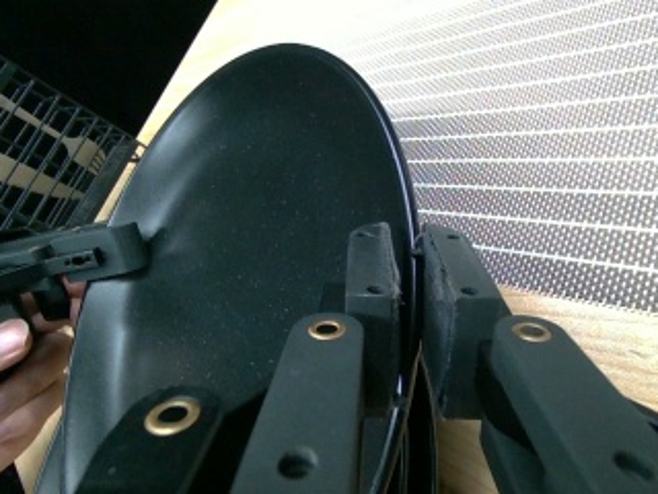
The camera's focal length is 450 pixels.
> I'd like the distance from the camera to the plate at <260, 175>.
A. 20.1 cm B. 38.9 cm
A
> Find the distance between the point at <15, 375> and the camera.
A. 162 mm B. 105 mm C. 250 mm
C
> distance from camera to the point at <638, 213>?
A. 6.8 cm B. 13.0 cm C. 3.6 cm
B
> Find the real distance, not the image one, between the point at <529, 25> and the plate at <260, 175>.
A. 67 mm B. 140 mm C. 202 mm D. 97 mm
B
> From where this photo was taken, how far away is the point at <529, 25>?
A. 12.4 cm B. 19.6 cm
B
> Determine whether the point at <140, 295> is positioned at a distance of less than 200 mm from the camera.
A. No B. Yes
A
